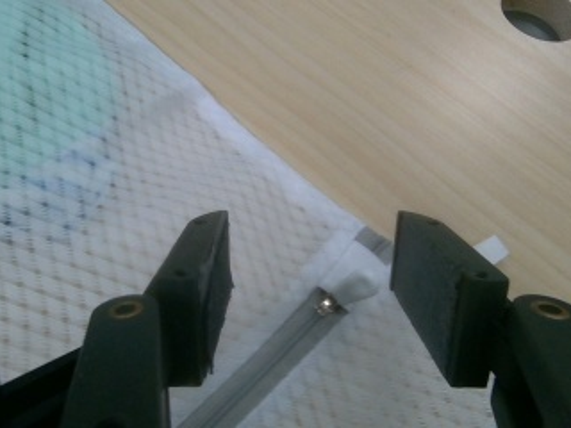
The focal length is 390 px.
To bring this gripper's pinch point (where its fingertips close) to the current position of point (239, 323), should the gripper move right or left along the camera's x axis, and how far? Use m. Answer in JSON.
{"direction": "left", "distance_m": 0.024}

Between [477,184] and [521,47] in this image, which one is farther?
[521,47]

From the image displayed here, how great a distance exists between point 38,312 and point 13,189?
2.02 inches

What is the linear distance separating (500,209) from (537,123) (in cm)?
6.0

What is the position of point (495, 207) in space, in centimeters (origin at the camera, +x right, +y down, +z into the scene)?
(9.8, -0.3, 18.4)

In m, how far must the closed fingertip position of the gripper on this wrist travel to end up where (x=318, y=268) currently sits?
0.052

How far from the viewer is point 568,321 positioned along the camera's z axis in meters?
0.065

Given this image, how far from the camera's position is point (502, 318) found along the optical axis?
2.84 inches

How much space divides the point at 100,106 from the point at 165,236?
67 mm

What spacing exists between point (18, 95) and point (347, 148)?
0.490 feet

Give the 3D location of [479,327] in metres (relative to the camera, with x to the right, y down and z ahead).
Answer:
(0.036, 0.021, 0.073)

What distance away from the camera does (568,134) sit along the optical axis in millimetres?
205

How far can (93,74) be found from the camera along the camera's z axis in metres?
0.176

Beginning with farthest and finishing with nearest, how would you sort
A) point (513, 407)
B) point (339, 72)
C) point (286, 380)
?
point (339, 72), point (286, 380), point (513, 407)

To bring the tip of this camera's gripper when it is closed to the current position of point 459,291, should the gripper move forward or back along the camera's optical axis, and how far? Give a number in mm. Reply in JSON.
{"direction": "back", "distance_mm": 40}

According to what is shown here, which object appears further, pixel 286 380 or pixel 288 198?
pixel 288 198

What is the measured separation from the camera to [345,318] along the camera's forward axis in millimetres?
153

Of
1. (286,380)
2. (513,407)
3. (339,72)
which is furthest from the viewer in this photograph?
(339,72)

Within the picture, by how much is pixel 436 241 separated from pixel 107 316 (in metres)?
0.067

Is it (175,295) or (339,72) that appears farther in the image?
(339,72)

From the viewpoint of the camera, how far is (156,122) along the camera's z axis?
7.00 inches

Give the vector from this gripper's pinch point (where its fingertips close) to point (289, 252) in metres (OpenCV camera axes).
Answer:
(-0.004, 0.010, 0.051)

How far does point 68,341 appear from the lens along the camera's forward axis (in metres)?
0.139

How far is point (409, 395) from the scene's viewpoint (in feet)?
0.475

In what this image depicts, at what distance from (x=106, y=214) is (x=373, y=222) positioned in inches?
4.51

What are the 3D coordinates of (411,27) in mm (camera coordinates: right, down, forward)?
(74, -110, 228)

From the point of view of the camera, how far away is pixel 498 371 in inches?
2.78
